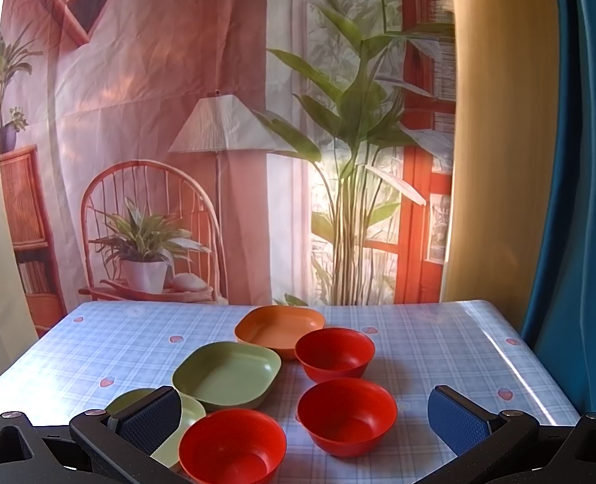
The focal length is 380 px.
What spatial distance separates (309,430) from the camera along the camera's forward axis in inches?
15.66

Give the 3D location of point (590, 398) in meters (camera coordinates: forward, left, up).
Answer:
(0.405, -0.430, -0.211)

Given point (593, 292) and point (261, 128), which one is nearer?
point (593, 292)

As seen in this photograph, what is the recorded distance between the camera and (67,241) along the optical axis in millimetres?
953

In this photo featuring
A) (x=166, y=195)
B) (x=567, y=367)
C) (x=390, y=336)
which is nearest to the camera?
(x=567, y=367)

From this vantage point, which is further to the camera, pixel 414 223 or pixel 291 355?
pixel 414 223

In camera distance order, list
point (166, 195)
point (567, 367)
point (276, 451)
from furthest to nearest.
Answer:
point (166, 195), point (567, 367), point (276, 451)

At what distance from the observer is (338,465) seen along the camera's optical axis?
1.265ft

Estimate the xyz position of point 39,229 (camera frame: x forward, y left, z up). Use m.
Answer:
(0.955, 0.764, 0.064)

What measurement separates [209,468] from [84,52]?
38.16 inches

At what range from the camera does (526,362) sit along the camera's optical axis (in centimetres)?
54.5

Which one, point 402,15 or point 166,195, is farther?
point 166,195

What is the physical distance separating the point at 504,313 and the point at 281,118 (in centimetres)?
72.2

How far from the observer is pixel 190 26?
744 millimetres

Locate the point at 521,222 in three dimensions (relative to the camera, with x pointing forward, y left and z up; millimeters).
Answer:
(815, -535, 64)

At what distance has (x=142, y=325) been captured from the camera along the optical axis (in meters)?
0.72

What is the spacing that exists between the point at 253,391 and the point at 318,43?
2.203ft

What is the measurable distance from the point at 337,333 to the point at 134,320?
0.44 m

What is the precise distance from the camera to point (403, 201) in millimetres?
792

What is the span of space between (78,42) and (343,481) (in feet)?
3.59

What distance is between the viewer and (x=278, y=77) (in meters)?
0.76

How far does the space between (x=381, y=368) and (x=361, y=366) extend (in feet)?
0.28

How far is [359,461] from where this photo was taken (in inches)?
15.37
